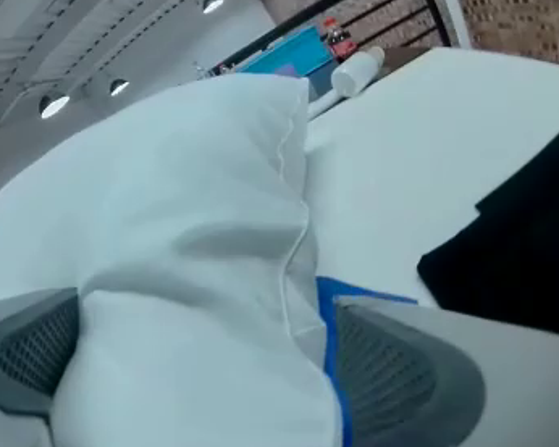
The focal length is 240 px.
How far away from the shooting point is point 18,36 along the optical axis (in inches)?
50.61

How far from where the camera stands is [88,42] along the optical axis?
9.056 ft

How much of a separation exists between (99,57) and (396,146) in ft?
18.24

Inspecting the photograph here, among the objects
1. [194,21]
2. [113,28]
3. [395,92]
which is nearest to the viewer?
[395,92]

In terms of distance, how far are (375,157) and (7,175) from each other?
4806 mm

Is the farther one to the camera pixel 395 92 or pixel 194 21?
pixel 194 21

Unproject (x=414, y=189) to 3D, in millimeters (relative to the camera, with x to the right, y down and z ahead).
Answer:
(139, -30, 250)

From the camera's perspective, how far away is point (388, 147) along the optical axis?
0.32 meters

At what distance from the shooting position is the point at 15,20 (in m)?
0.87

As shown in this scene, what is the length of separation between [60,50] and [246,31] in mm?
3700

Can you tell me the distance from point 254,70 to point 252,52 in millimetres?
807

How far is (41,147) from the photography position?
2.95 metres

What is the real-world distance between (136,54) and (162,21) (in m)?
0.90

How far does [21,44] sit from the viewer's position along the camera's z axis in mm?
1450

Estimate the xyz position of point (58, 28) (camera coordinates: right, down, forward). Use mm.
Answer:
(-2795, -2620, 1702)

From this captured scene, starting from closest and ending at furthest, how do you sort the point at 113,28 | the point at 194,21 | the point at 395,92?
the point at 395,92
the point at 113,28
the point at 194,21

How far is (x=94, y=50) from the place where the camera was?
10.079 ft

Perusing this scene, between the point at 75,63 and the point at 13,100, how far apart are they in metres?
1.72

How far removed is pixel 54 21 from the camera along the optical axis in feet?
5.29

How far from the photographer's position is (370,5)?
7.225 feet

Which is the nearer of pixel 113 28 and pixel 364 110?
pixel 364 110

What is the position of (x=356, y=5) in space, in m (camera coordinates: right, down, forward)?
(1.146, -2.548, 2.379)
